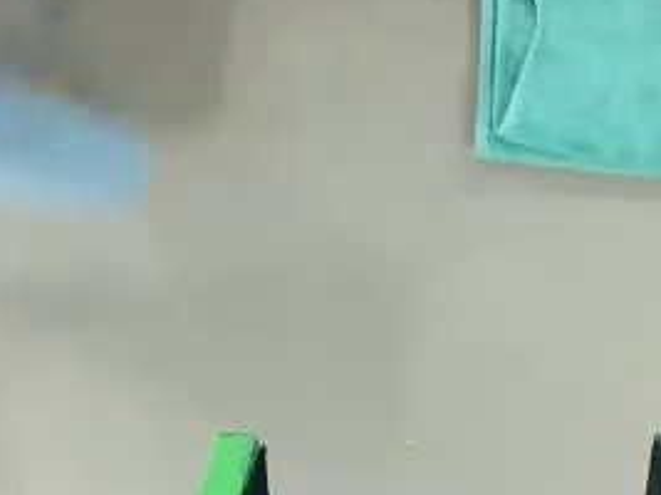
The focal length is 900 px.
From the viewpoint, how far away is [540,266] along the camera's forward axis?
619 mm

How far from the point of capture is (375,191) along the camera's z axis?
2.105ft

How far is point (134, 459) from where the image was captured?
2.292 ft

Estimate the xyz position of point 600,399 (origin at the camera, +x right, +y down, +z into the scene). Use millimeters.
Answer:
(191, 109, 615)

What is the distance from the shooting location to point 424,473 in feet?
2.122

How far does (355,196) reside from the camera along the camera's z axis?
2.116 feet

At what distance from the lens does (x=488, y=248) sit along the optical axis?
62.6cm

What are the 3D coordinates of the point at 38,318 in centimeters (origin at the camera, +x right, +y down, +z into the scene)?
(-24.0, 5.7, 71.0)

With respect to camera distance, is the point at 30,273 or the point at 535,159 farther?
the point at 30,273

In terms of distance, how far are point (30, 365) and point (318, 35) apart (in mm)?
353

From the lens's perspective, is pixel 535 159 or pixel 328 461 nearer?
pixel 535 159

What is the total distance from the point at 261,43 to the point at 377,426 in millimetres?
296

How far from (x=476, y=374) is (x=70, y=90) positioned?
384mm

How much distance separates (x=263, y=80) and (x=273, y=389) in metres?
0.230

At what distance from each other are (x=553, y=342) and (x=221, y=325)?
24.6 centimetres

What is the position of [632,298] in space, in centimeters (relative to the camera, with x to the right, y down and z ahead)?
(21.1, 3.6, 60.6)

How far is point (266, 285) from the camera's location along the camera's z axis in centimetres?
66.4

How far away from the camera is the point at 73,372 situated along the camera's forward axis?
0.705 m

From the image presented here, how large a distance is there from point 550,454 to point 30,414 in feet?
1.380

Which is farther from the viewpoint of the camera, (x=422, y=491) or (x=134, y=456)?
(x=134, y=456)

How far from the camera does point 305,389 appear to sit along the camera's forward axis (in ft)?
2.174

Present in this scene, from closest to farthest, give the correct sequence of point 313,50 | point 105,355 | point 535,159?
point 535,159 < point 313,50 < point 105,355

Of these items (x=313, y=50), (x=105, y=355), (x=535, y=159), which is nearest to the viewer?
(x=535, y=159)
